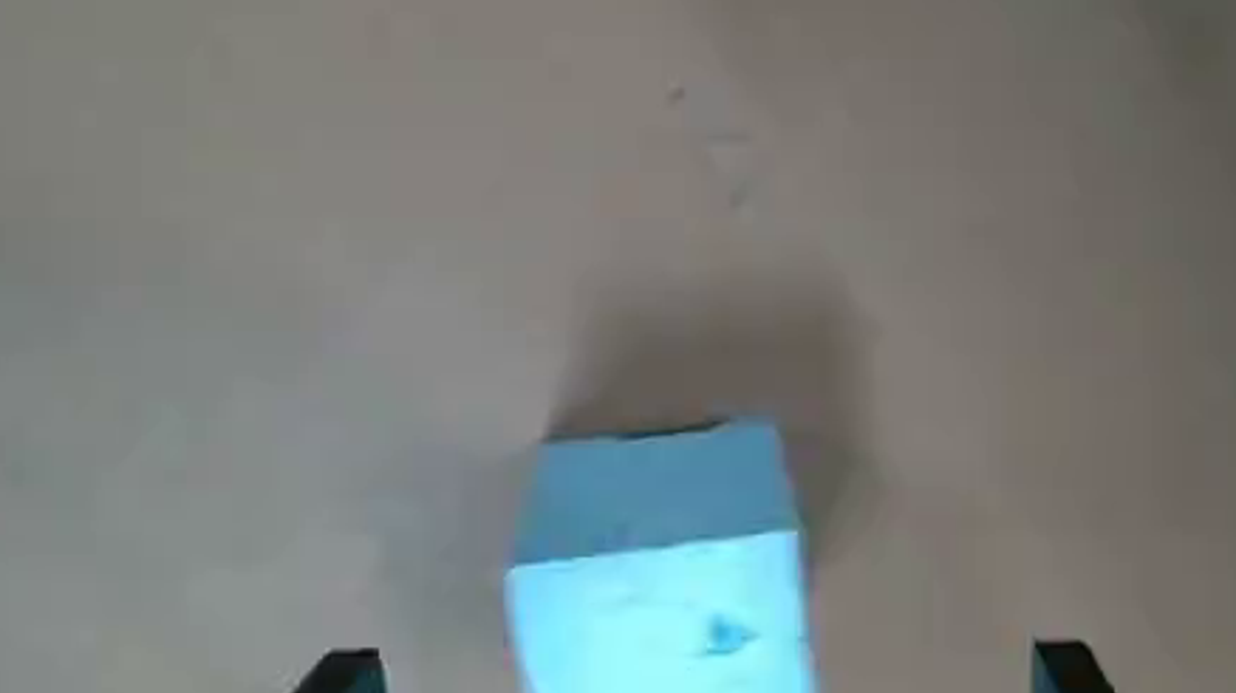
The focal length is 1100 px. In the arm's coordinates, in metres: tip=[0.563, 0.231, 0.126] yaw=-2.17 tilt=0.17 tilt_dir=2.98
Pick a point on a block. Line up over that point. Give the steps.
Block: at (663, 601)
Where the gripper would land: (710, 355)
Error right in the image ≈ -0.011 m
Error up in the image ≈ -0.037 m
Image right, in the arm's axes = (cos(yaw), sin(yaw)) = (cos(-2.17), sin(-2.17)) = (-0.564, -0.826)
Image up, in the arm's axes = (-sin(yaw), cos(yaw)) = (0.826, -0.564)
Move = error right × image right + error up × image up = -0.011 × (-0.564, -0.826) + (-0.037) × (0.826, -0.564) = (-0.024, 0.030) m
Target = tip + move = (0.563, 0.231) + (-0.024, 0.030) = (0.539, 0.261) m
Length of the move = √((-0.024)² + 0.030²) = 0.038 m
Lined up before moving (within 0.02 m)? 0.038 ≥ 0.02, so no
